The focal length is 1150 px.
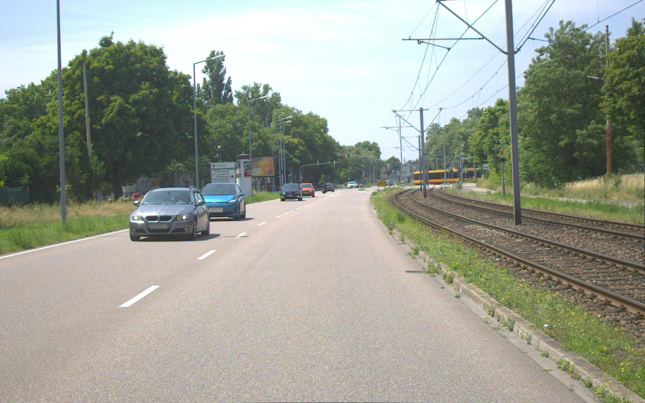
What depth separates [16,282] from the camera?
56.7ft

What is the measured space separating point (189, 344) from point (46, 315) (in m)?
2.91

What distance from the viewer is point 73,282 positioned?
17305 mm

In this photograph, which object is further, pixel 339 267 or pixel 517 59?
pixel 517 59

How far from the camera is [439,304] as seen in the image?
561 inches

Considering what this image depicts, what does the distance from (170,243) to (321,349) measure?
16.9m

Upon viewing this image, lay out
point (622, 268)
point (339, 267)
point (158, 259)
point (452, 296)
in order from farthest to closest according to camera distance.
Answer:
point (158, 259), point (339, 267), point (622, 268), point (452, 296)

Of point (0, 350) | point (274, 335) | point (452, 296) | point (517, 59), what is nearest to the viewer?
point (0, 350)

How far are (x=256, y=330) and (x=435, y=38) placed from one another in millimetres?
25546

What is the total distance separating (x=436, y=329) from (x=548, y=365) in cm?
243

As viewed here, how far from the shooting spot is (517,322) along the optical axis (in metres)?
12.0

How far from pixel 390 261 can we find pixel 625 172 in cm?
5989

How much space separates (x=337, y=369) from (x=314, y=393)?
1083 millimetres

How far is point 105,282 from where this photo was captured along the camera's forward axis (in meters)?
17.2

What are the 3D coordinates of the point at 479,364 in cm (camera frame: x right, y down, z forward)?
(132, 138, 957)

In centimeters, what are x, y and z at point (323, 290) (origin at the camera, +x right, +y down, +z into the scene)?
(4, 130, 1614)

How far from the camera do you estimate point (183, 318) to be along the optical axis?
1274cm

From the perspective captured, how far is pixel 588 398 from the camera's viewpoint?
26.2 ft

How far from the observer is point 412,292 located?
15875 mm

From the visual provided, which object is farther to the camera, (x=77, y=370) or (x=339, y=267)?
(x=339, y=267)

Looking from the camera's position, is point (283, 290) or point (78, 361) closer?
point (78, 361)

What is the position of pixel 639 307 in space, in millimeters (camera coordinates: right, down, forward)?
(3644, 1249, 13140)

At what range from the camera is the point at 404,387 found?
332 inches
